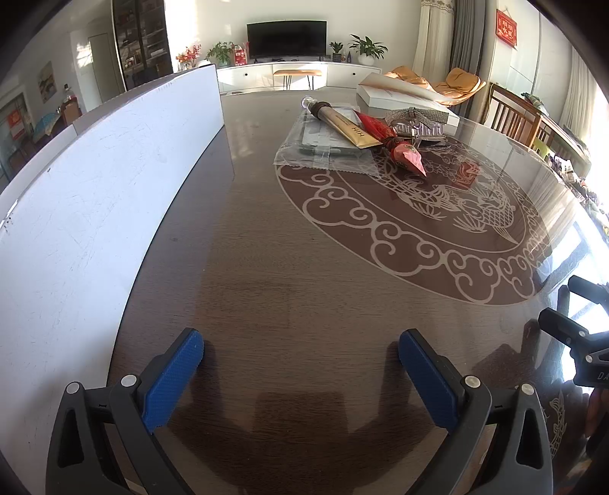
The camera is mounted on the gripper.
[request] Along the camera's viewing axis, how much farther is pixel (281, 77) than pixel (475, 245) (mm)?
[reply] about 1834 mm
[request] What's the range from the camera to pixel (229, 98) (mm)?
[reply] about 423 mm
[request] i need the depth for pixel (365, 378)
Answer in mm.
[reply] about 104 mm
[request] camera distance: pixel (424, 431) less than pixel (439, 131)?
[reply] yes
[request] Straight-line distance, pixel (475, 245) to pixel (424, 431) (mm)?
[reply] about 149 mm
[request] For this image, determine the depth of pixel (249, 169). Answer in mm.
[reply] about 213 mm
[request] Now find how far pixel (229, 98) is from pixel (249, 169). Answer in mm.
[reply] about 373 mm
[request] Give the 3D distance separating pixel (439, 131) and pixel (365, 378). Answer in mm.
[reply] about 272 mm
